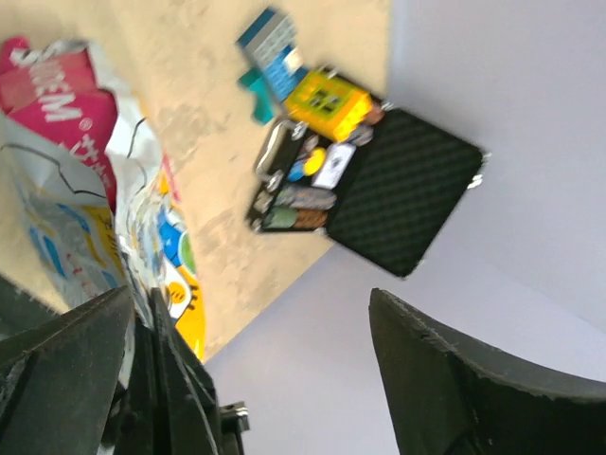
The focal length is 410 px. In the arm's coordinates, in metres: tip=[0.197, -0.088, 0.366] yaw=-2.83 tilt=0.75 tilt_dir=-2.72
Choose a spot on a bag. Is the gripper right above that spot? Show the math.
Bag: at (58, 181)
Spot straight below the gripper: (45, 109)
Gap right in the picture ≈ -0.015 m (measured in the arm's xy plane; from this camera angle, the point appears right of the landing spot)
Gap up in the picture ≈ -0.030 m
Picture right, in the arm's axes = (cos(yaw), sin(yaw)) = (cos(-2.83), sin(-2.83)) = (-0.952, -0.307)
Picture up, in the arm's axes = (-sin(yaw), cos(yaw)) = (0.307, -0.952)
Move = gap right * picture right + gap up * picture up = -0.015 * (-0.952, -0.307) + (-0.030) * (0.307, -0.952) = (0.005, 0.033) m
New position = tip + move = (0.197, -0.088) + (0.005, 0.033) = (0.202, -0.055) m
Length of the move = sqrt(0.005^2 + 0.033^2) = 0.033 m
Lined up (within 0.02 m)? 0.033 >= 0.02, so no
